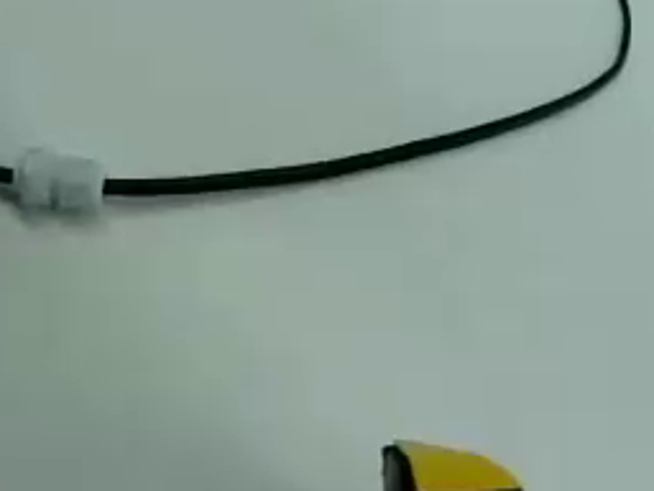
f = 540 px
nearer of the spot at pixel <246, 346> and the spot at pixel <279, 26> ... The spot at pixel <246, 346>.
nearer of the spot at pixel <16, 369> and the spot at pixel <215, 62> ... The spot at pixel <16, 369>.
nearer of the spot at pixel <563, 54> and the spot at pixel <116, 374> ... The spot at pixel <116, 374>.
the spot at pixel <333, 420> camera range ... 17.4 centimetres.
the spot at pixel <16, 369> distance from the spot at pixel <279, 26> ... 19.2 centimetres.
